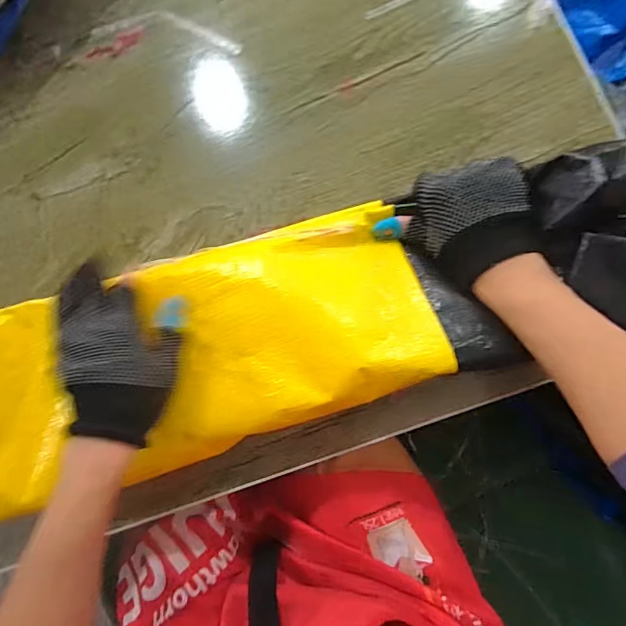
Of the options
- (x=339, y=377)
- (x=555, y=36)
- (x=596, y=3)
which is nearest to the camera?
(x=339, y=377)

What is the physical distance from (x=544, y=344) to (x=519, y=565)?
632 mm

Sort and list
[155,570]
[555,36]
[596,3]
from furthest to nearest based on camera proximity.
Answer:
[596,3] → [555,36] → [155,570]

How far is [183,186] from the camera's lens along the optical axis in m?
0.467

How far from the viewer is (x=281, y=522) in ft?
1.593

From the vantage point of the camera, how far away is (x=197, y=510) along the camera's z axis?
449 mm

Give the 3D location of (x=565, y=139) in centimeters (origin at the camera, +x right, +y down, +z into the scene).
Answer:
(23.1, -15.8, 46.4)

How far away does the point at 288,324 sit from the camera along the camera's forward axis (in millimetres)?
391

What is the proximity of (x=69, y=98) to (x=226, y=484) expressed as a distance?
0.451 meters

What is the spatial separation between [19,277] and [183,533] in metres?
0.314

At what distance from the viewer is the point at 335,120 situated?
48.1cm

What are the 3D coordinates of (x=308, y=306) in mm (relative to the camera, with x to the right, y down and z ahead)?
(-7, -4, 395)

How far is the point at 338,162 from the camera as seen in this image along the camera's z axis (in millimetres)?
475

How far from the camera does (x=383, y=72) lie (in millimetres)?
489

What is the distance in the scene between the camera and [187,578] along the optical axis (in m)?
0.434

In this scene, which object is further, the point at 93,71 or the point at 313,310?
the point at 93,71

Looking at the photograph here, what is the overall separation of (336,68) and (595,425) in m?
0.404

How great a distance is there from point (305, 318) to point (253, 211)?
0.141 meters

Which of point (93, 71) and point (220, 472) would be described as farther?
point (93, 71)

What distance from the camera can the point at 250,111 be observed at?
48.0 cm

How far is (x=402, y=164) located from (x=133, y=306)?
0.293 meters

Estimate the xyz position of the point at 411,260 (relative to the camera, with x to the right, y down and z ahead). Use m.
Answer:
(0.085, -0.045, 0.425)

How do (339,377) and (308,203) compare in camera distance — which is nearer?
(339,377)
